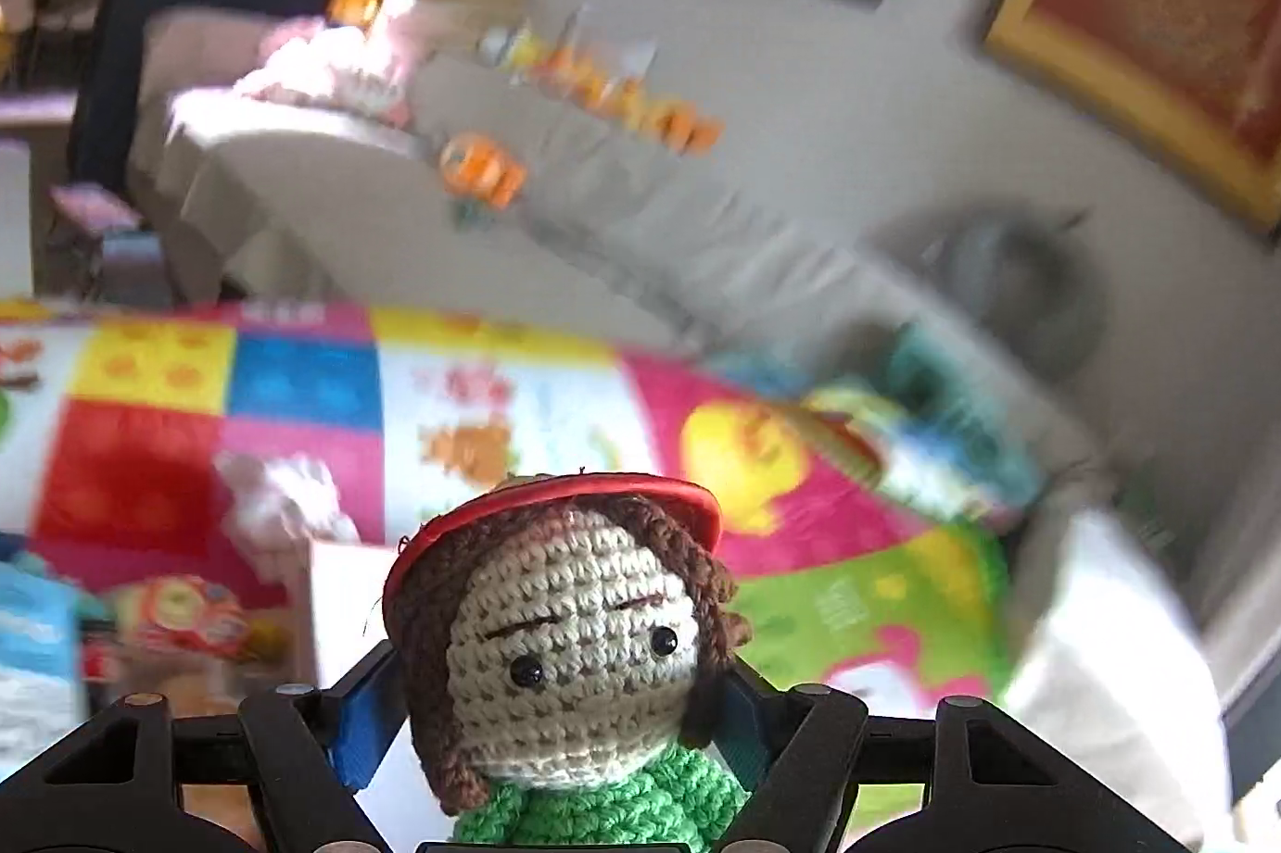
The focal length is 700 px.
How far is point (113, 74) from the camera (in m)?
1.48
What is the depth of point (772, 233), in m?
1.08
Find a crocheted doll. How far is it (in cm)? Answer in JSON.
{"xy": [555, 620], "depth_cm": 11.6}
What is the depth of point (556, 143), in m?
1.36
